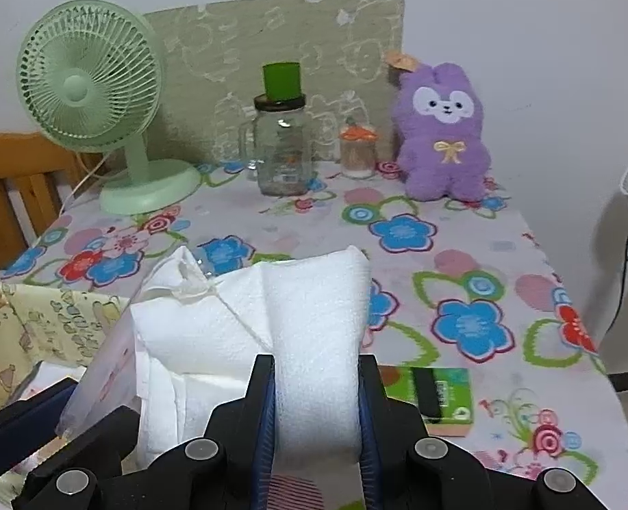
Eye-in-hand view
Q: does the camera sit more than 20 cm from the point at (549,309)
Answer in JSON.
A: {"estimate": true}
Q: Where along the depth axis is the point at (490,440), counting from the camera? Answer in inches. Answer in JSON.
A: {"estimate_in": 11}
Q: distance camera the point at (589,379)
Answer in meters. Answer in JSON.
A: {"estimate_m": 0.31}
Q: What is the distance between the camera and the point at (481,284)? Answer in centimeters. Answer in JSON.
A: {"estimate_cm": 43}
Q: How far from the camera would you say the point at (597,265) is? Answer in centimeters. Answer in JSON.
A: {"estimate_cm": 80}
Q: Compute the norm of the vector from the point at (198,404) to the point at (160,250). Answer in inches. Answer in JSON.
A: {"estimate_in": 17}
